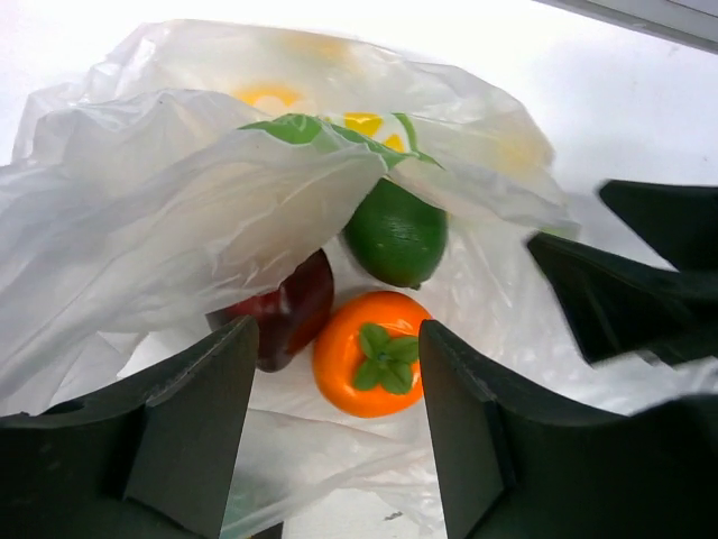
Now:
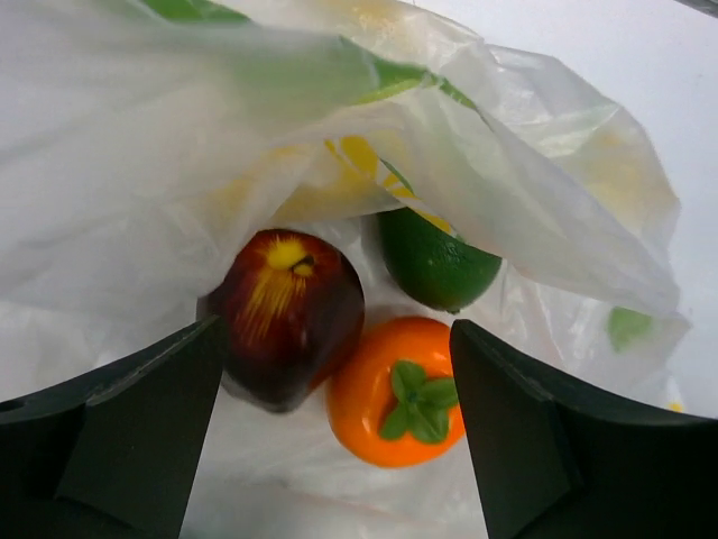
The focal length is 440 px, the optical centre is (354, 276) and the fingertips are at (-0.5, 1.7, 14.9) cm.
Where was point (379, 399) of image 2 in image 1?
[351, 357]
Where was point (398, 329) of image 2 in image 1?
[365, 302]
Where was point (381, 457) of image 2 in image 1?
[358, 406]
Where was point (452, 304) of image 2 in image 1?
[413, 280]
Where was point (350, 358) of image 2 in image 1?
[325, 326]
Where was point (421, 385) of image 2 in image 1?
[386, 344]
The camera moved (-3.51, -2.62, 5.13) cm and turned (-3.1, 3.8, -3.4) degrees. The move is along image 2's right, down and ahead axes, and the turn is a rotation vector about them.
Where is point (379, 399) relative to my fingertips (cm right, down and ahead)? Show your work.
Match in image 1: (351, 357)
Lens distortion: small
Without the rotation = (351, 357) rotated by (3.1, -3.8, 3.4) degrees = (318, 332)
Shift in y = 332 - 399 = -67 px
Pixels from centre = 332 - 276 = 56 px
Depth = (focal length * move down - pixels from centre * move ahead) / shift = (440 * (-2.62) - 56 * 5.13) / (-67) = (-1152.8 - 287.28) / (-67) = -1440.08 / (-67) = 21.5 cm
Right of the camera = (x - centre x) * depth / focal length = (379 - 354) * 21.5 / 440 = 1.2 cm
Down from the camera = (y - centre y) * depth / focal length = (399 - 276) * 21.5 / 440 = 6.0 cm
Offset = (right, down, depth) - fingertips = (1.2, 6.0, 21.5) - (-0.5, 1.7, 14.9) = (1.7, 4.3, 6.6) cm
If I closed now, would that point be between the fingertips? no
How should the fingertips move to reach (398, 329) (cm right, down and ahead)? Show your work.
Match in image 1: (365, 302)
Lens distortion: small
Without the rotation = (365, 302) rotated by (3.1, -3.8, 3.4) degrees = (335, 278)
Shift in x = 335 - 398 = -63 px
Pixels from centre = 335 - 354 = -19 px
Depth = (focal length * move right - pixels from centre * move ahead) / shift = (440 * (-3.51) - (-19) * 5.13) / (-63) = (-1544.4 - (-97.47)) / (-63) = -1446.93 / (-63) = 23.0 cm
Right of the camera = (x - centre x) * depth / focal length = (398 - 354) * 23.0 / 440 = 2.3 cm
Down from the camera = (y - centre y) * depth / focal length = (329 - 276) * 23.0 / 440 = 2.8 cm
Offset = (right, down, depth) - fingertips = (2.3, 2.8, 23.0) - (-0.5, 1.7, 14.9) = (2.8, 1.1, 8.1) cm
If I closed now, would that point be between the fingertips? no
